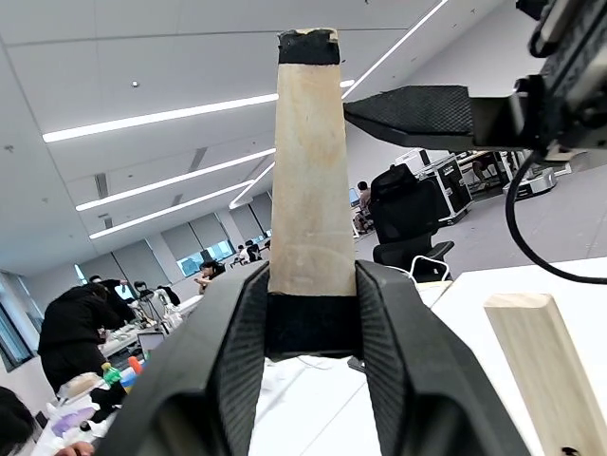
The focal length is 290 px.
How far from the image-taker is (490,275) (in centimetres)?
70.1

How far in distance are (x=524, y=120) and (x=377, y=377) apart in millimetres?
164

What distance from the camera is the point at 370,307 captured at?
0.078 metres

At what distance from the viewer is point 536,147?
15.4 centimetres

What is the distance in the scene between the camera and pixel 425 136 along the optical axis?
5.84 inches

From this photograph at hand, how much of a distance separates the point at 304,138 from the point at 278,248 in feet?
0.145

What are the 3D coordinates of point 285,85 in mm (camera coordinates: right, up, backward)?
(-9, 65, -114)

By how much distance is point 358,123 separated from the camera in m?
0.156

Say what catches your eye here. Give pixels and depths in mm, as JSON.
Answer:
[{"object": "short wooden bar", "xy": [311, 171], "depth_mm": 105}]

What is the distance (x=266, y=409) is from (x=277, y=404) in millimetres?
26

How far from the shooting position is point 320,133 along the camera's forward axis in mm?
109

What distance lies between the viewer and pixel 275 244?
97mm

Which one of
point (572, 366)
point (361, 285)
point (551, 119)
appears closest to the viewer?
point (361, 285)

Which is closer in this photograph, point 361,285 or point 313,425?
point 361,285

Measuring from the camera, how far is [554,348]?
16.9cm

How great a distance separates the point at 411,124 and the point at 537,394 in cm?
18.3

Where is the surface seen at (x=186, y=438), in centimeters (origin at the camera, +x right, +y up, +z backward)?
(-2.4, -3.6, -5.5)

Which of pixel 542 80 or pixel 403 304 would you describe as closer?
pixel 403 304
